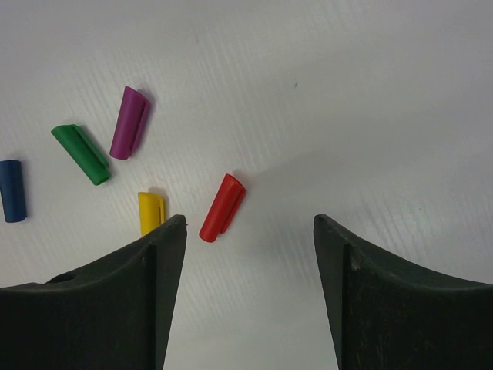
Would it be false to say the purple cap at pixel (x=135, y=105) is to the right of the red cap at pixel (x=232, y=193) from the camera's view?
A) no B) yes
B
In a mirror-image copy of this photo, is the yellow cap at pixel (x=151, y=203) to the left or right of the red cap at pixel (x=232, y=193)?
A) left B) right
B
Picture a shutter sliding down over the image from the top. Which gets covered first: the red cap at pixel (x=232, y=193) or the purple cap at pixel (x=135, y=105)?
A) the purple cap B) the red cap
A
